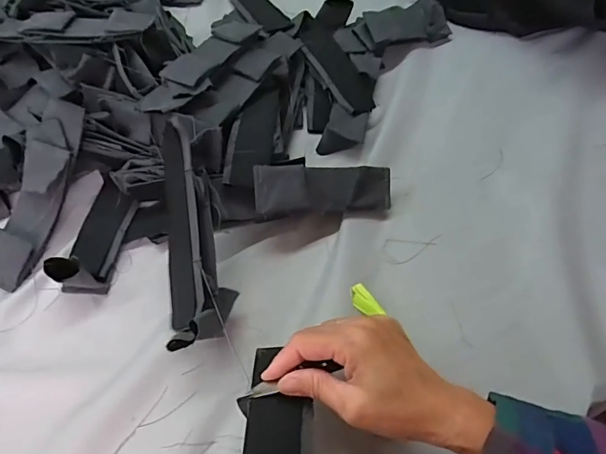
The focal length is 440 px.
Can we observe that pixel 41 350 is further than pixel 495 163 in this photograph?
No

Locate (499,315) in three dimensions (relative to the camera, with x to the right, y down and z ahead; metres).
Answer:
(0.190, 0.086, 0.428)

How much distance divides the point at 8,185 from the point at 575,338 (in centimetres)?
59.6

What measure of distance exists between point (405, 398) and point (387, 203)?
0.784 feet

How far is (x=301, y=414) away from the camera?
31.2cm

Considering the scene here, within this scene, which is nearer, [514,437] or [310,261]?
[514,437]

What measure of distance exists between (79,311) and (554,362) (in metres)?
0.444

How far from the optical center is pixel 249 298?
0.428 m

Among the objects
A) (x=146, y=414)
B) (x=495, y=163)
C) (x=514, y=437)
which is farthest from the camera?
(x=495, y=163)

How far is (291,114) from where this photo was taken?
53.7 centimetres

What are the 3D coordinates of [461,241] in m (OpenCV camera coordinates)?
(0.168, 0.016, 0.469)

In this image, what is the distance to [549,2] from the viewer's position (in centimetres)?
57.1

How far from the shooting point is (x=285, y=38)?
1.890 feet

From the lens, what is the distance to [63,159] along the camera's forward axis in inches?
17.37

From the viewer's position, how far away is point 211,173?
43.5 cm

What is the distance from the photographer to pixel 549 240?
464mm

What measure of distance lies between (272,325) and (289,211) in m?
0.110

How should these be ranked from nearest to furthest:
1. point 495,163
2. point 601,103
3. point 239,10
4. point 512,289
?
point 512,289 < point 495,163 < point 601,103 < point 239,10

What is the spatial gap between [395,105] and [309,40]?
0.144 m

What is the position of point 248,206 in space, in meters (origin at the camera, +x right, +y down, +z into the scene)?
(-0.053, -0.019, 0.430)

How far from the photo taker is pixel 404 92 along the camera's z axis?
0.573 m

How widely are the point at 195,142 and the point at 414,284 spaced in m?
0.258
